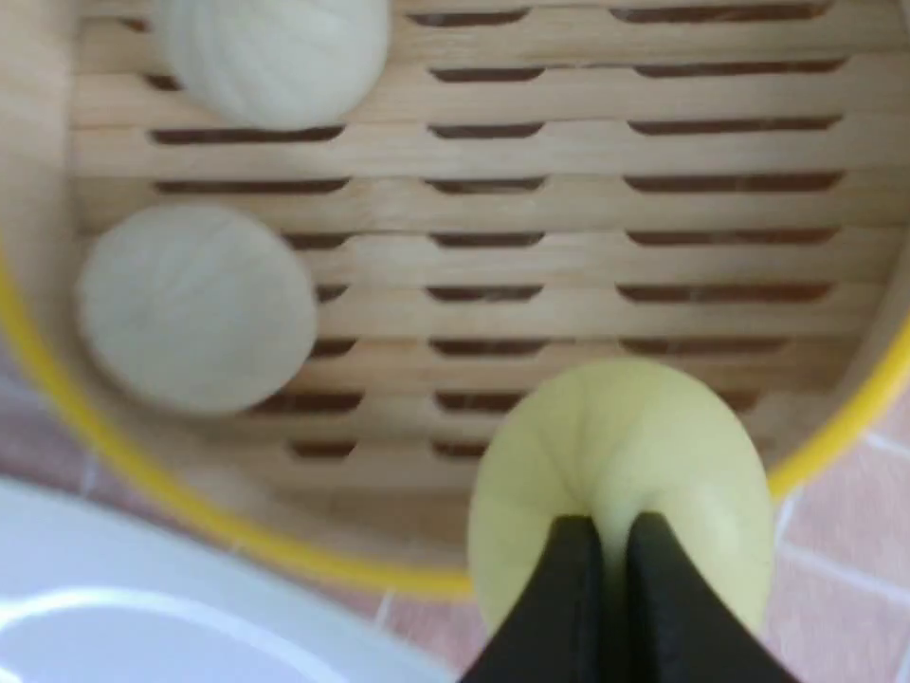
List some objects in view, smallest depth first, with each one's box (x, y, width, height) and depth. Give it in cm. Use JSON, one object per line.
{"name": "white dumpling", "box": [468, 360, 306, 272], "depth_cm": 11.5}
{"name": "white dumpling", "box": [153, 0, 237, 130], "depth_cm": 20.5}
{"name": "white dumpling", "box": [76, 205, 242, 210], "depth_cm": 21.0}

